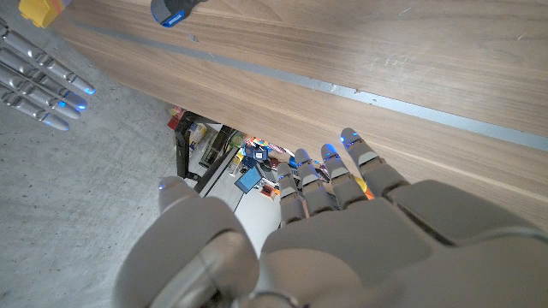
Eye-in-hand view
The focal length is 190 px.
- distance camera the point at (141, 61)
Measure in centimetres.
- 38.5 centimetres
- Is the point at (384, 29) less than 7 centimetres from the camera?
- no
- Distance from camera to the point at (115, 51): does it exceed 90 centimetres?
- no
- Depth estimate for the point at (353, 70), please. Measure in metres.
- 0.201 metres
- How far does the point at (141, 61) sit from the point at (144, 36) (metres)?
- 0.093 metres
